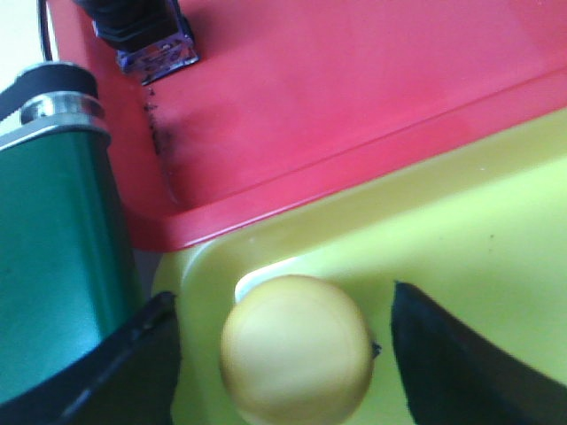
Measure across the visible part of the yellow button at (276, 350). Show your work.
Actual size ≈ 3.9 cm
Edges: (221, 350), (376, 350)
Size in pixels = 376 - 221 = 155 px
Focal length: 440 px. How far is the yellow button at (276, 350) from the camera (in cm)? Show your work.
Distance from the camera = focal length * actual size / size in pixels = 440 * 3.9 / 155 = 11.1 cm
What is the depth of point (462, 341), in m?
0.083
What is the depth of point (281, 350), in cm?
10.8
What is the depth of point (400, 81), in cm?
20.5
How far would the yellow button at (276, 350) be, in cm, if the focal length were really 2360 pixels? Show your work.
Distance from the camera = focal length * actual size / size in pixels = 2360 * 3.9 / 155 = 59.4 cm
